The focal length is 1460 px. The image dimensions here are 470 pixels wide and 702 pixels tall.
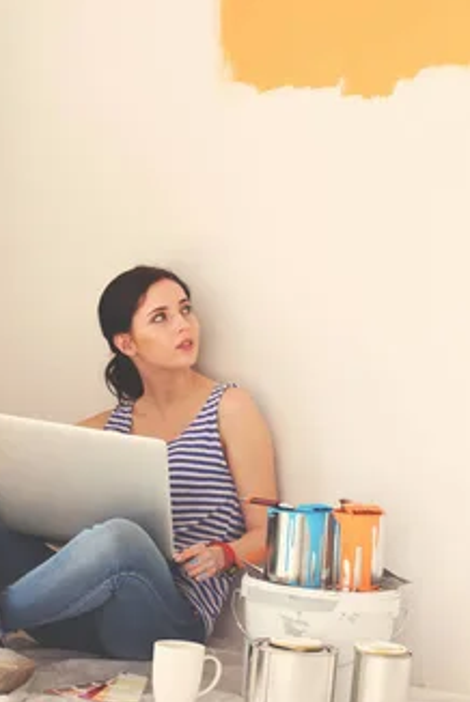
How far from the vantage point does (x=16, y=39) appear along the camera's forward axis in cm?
341

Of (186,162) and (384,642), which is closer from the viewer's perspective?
(384,642)

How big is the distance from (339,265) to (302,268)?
9 centimetres

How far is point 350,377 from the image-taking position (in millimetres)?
2758

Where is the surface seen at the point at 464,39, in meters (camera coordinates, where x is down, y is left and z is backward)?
(-0.56, -0.42, -2.63)

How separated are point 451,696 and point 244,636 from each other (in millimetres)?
383

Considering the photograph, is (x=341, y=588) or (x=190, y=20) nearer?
(x=341, y=588)

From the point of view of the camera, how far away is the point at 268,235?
9.54 feet

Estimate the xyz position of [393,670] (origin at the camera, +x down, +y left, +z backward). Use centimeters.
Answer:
(50, -25, -226)

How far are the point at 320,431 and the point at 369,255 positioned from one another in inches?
13.9

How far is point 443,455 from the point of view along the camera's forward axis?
8.57 feet

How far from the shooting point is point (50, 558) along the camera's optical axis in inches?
102

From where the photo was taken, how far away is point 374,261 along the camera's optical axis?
2.73 metres

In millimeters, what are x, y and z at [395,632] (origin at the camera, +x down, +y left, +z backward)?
(506, -288, -2599)

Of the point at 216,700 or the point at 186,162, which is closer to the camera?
the point at 216,700

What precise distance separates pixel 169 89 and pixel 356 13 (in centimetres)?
50

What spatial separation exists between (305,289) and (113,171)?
1.99ft

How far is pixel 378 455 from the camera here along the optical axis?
2.71m

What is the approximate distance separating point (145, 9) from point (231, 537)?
1.16 m

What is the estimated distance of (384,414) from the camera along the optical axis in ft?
8.87

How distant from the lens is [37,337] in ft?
11.0
